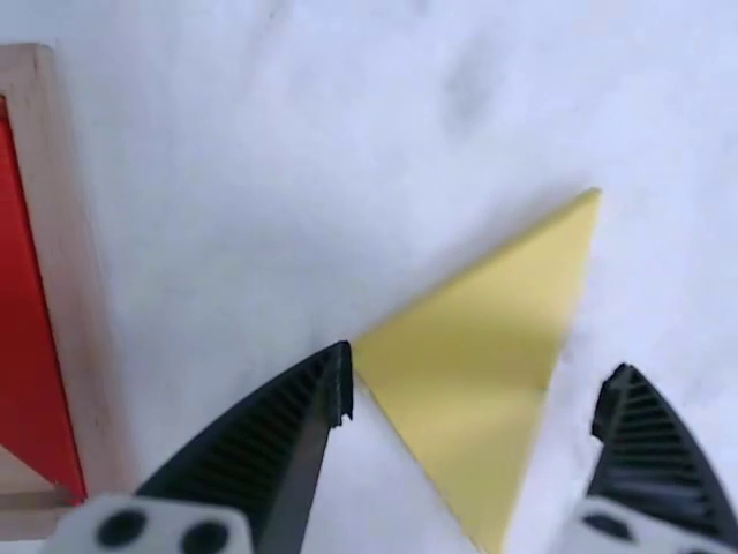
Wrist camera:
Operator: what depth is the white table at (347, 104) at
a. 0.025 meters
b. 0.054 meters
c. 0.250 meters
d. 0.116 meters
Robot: d.
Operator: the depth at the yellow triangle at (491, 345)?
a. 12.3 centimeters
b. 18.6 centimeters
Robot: a.
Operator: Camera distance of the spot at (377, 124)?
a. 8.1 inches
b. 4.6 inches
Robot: b.
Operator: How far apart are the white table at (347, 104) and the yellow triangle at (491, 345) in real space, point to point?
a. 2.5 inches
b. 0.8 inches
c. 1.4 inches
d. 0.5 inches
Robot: a.
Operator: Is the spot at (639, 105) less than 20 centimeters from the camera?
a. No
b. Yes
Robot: b.
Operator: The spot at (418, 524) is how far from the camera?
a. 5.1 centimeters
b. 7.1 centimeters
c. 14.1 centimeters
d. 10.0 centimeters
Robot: c.
